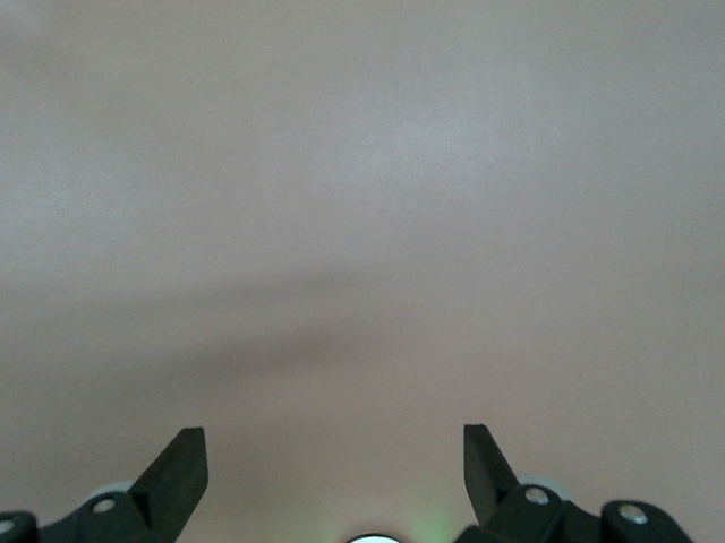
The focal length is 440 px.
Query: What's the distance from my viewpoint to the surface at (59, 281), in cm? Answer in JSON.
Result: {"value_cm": 63.7}
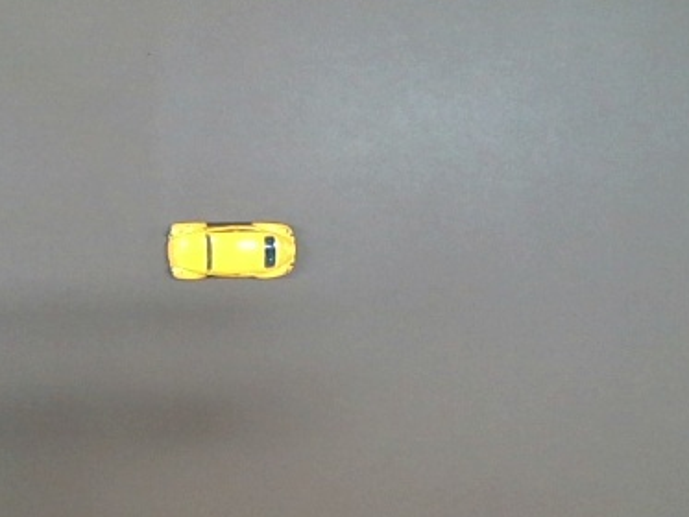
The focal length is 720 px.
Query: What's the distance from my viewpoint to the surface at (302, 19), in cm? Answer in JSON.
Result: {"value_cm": 59.1}
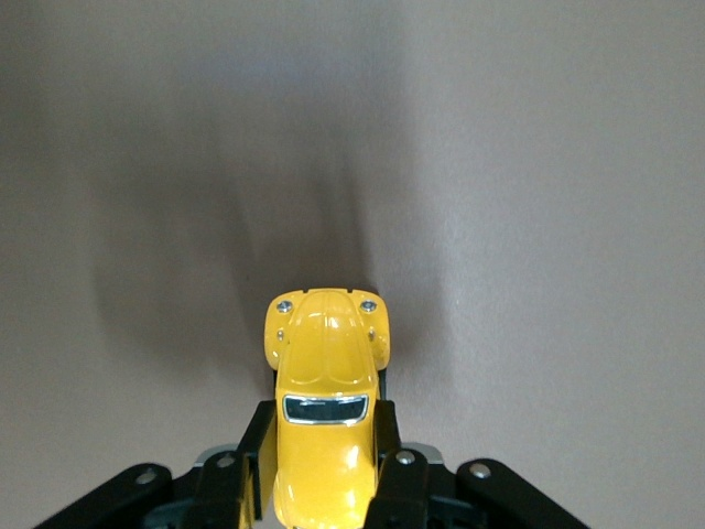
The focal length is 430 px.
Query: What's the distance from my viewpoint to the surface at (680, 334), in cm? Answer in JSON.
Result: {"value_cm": 17.2}
